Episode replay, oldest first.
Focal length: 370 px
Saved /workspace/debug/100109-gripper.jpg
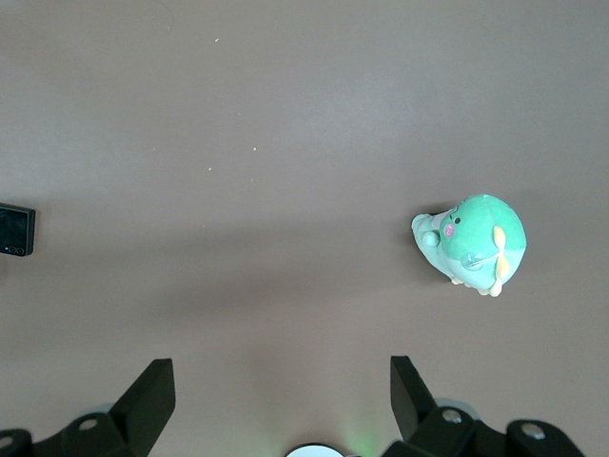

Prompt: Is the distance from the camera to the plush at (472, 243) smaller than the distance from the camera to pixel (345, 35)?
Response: Yep

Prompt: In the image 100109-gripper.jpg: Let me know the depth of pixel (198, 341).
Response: Roughly 672 millimeters from the viewpoint.

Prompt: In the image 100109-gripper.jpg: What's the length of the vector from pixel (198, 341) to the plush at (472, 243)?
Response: Roughly 495 millimeters.

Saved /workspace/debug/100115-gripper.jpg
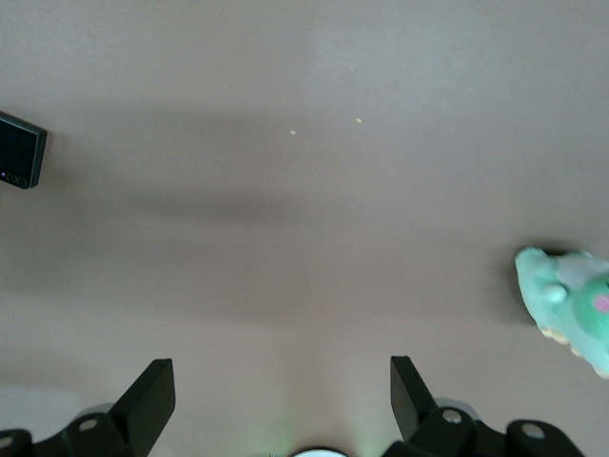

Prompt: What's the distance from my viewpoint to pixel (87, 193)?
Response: 496 millimeters from the camera.

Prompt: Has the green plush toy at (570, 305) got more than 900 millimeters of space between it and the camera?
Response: Nope

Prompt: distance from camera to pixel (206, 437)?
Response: Maybe 653 millimeters.

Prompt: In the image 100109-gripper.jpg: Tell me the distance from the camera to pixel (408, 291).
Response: Approximately 647 millimeters.

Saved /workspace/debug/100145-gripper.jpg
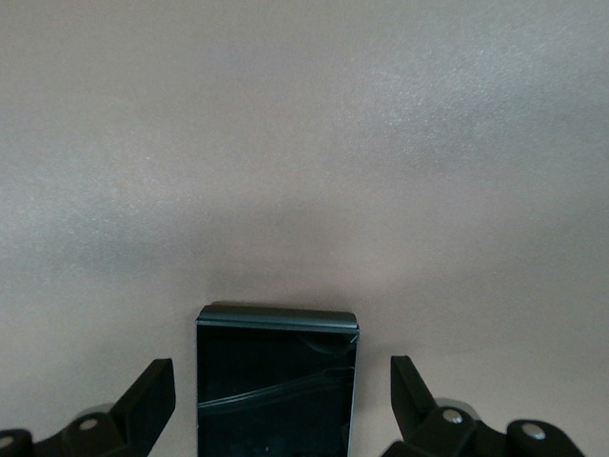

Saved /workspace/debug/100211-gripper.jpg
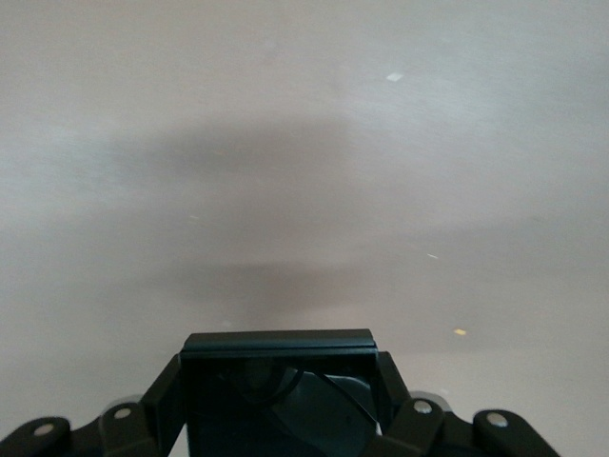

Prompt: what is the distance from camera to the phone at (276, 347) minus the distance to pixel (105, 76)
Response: That's about -95 millimeters.

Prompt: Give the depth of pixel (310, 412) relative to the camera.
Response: Around 137 millimeters.

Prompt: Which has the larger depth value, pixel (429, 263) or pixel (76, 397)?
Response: That would be pixel (76, 397).

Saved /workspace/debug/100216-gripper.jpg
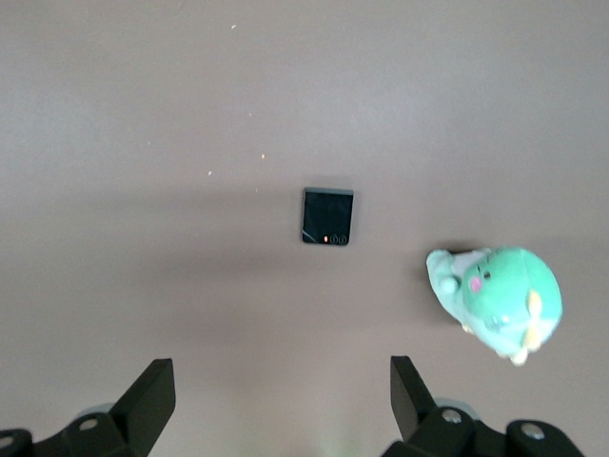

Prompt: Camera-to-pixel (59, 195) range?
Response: 553 millimeters.

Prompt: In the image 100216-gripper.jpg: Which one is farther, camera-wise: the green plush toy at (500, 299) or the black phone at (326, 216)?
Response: The black phone, I'd say.

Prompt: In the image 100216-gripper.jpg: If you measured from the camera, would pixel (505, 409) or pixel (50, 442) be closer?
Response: Pixel (50, 442) is closest.

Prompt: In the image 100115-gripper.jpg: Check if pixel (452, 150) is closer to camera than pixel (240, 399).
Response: Yep

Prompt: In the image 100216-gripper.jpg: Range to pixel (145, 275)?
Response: Close to 580 millimeters.

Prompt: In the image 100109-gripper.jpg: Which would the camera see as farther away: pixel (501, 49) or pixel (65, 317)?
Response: My answer is pixel (65, 317).

